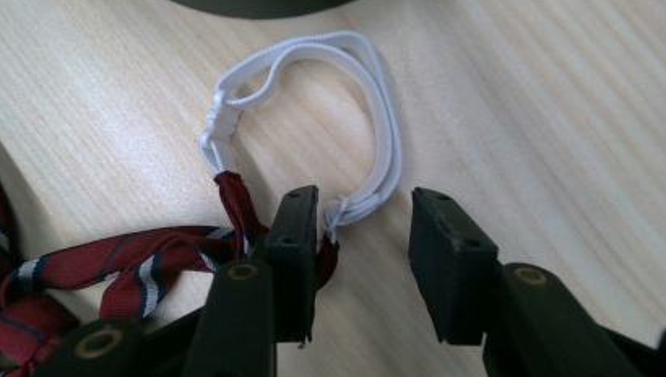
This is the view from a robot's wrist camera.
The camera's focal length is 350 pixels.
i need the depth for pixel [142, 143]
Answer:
11.6 cm
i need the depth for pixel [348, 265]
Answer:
11.8 cm
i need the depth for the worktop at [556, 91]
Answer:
11.9 cm
